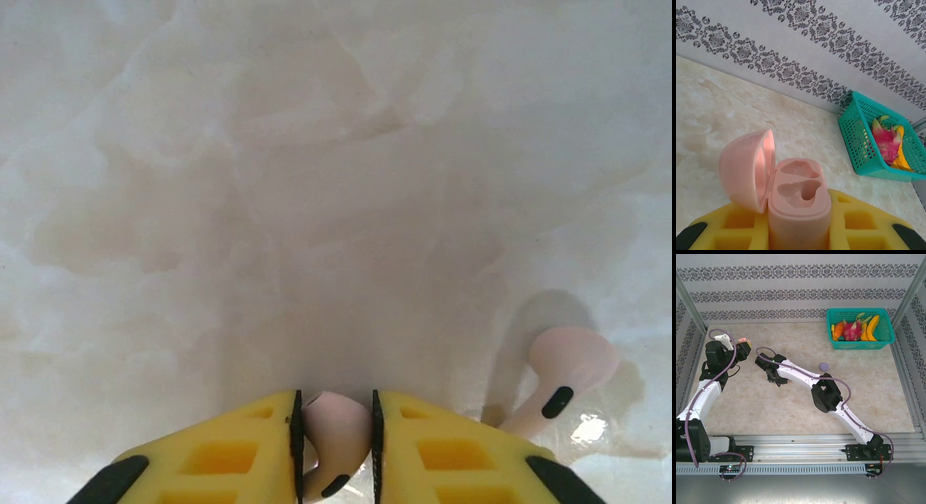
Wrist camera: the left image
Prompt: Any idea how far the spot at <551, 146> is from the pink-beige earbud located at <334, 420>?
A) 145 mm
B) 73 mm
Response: B

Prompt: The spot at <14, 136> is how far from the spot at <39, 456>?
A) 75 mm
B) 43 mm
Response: A

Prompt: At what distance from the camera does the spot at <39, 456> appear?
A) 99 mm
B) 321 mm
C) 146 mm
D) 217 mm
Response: A

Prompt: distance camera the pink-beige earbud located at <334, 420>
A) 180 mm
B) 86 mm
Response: B

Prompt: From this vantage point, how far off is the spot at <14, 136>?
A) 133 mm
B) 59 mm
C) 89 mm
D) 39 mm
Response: C

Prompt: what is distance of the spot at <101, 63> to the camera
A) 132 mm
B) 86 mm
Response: B

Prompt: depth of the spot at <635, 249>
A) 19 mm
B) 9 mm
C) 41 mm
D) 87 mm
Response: D

